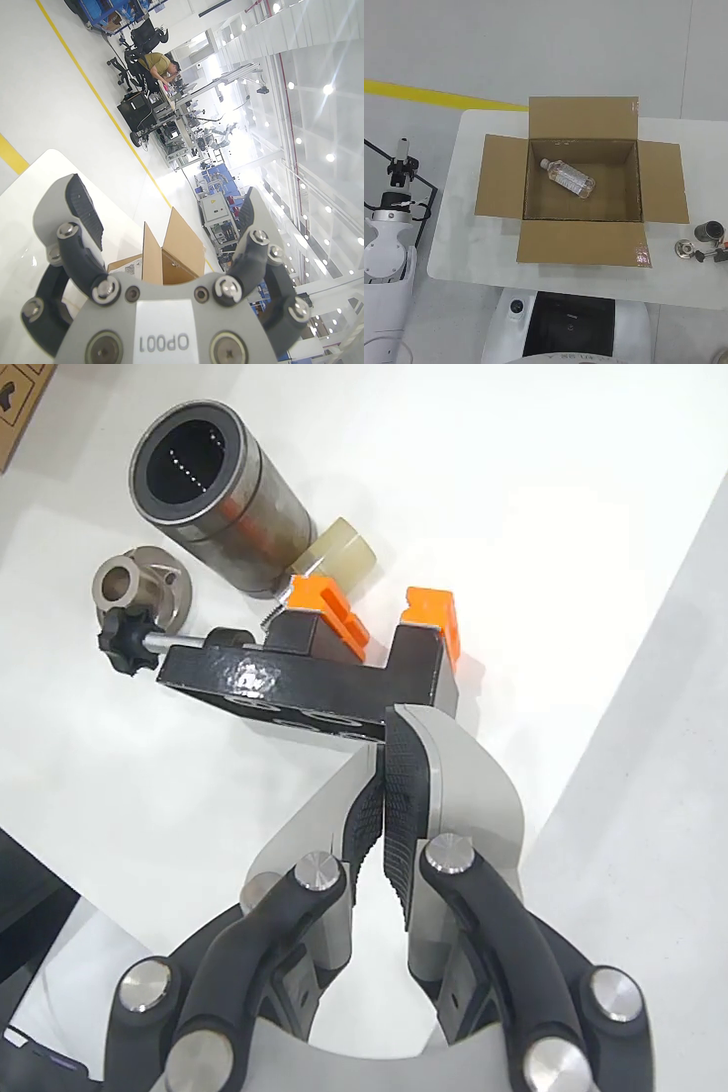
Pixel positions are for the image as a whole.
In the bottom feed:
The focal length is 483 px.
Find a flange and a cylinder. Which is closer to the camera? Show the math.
Flange: at (141, 588), depth ≈ 23.0 cm
Cylinder: at (224, 488), depth ≈ 16.9 cm
Compare the depths: 16.9 < 23.0
Answer: cylinder
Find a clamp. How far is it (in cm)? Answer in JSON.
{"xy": [312, 676], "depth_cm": 16.2}
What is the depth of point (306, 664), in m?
0.163
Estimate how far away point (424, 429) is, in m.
0.233
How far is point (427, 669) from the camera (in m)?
0.156
